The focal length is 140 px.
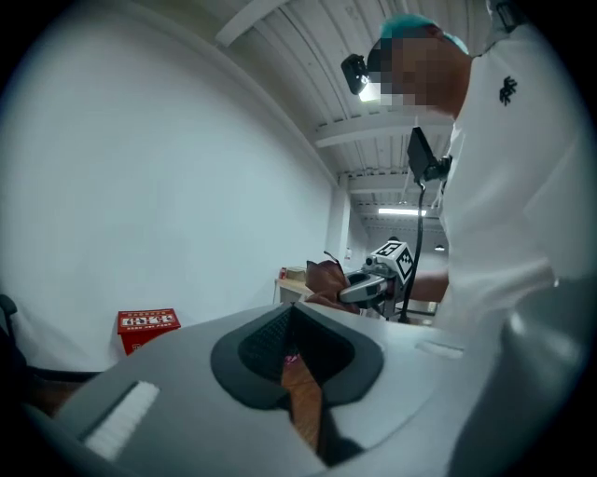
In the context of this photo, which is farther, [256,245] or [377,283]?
[256,245]

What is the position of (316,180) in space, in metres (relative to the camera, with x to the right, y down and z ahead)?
(0.249, -0.774, 1.809)

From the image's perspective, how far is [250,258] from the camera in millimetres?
1062

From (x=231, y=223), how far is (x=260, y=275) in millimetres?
500

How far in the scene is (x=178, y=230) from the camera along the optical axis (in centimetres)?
65.1

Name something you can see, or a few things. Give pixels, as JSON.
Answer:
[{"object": "red box", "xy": [145, 322]}]

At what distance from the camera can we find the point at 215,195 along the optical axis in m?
0.810

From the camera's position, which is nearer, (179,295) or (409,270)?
(409,270)

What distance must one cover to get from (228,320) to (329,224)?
2208 millimetres

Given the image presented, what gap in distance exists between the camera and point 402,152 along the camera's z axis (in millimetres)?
1493

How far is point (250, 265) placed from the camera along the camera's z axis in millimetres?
1065

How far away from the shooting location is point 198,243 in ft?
2.447

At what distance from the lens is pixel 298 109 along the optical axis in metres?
1.244

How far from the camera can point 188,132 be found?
24.06 inches

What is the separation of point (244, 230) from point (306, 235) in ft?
2.713

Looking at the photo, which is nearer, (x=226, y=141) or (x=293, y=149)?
(x=226, y=141)

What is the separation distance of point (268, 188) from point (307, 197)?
0.612 m

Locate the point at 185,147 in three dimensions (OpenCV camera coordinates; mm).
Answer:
(-671, -536, 617)
